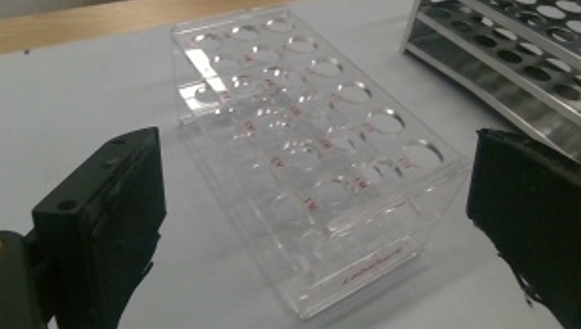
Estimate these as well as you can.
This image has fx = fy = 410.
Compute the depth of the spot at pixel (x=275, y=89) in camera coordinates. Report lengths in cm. 20 centimetres.
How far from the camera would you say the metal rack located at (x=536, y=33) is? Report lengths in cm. 27 centimetres.
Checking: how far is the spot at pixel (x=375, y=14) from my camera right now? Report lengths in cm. 42 centimetres.
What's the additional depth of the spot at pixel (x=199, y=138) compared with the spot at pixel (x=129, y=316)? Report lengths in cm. 8 centimetres.
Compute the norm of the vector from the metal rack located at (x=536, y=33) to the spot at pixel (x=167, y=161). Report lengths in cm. 25 centimetres.
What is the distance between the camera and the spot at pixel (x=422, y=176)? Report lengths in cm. 17 centimetres.
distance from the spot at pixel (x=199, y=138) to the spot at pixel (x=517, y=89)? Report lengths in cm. 23 centimetres.
